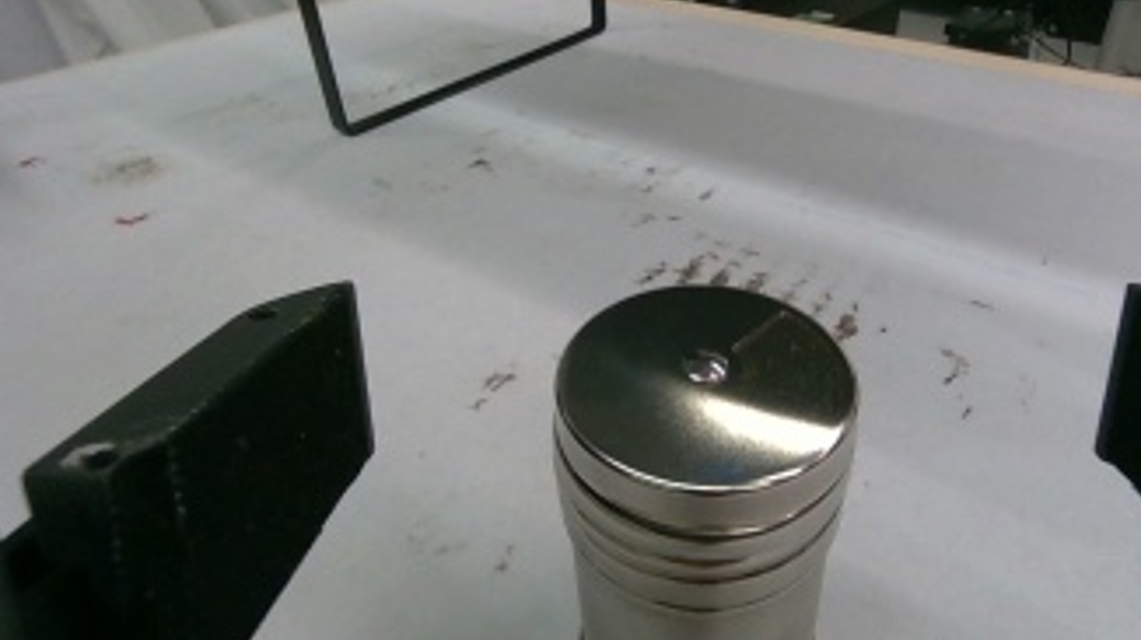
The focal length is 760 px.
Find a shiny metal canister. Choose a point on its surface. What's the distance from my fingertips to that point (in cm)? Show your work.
Where the fingertips would meet: pixel (721, 307), depth ~ 11.2 cm
Shiny metal canister: pixel (705, 424), depth ~ 9.3 cm
Forward = object depth - fingertip depth = 9.3 - 11.2 = -1.9 cm
Right of the fingertips ~ -0.3 cm
Down from the fingertips ~ 1.3 cm
Distance = sqrt(forward**2 + right**2 + down**2) = sqrt((-1.9)**2 + (-0.3)**2 + 1.3**2) = 2.3 cm
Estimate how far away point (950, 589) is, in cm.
16.0
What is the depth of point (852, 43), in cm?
46.4
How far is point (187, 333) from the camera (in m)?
0.237
